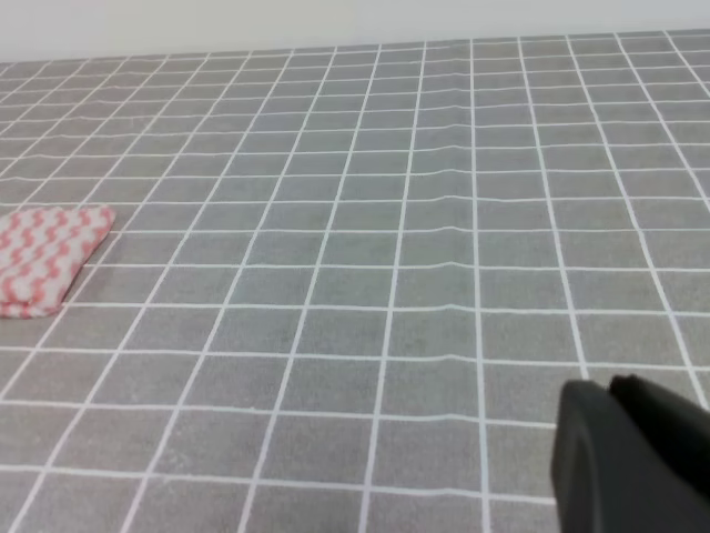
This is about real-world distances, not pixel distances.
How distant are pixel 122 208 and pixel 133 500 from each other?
0.26m

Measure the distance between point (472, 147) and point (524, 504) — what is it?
0.31 metres

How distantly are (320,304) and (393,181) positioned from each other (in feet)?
0.47

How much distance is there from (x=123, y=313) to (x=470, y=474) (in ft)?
0.70

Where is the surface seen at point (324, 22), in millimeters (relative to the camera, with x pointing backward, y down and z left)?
(-717, -278, 19)

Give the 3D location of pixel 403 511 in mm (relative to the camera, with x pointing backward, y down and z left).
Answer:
(-261, 87, -23)

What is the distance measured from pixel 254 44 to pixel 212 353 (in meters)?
0.50

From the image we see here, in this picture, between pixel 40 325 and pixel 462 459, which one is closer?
pixel 462 459

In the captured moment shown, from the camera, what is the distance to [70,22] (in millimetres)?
763

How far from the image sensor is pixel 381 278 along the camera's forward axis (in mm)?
385

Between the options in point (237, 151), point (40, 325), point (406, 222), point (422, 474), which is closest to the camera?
point (422, 474)

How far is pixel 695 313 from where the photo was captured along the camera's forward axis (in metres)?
0.34

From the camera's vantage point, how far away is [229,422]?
30.7cm

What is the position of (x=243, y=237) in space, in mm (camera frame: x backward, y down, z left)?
(-434, -32, 64)

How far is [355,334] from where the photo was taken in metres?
0.35

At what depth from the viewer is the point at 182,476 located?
0.28m

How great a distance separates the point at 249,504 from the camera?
10.63 inches

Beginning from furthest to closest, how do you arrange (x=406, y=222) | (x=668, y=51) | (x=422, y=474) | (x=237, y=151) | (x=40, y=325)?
(x=668, y=51), (x=237, y=151), (x=406, y=222), (x=40, y=325), (x=422, y=474)

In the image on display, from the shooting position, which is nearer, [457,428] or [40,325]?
[457,428]

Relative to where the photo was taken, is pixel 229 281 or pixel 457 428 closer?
pixel 457 428

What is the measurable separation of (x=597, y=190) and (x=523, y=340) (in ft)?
0.52

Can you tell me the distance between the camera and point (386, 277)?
15.16 inches

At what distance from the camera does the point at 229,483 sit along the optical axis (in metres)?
0.28
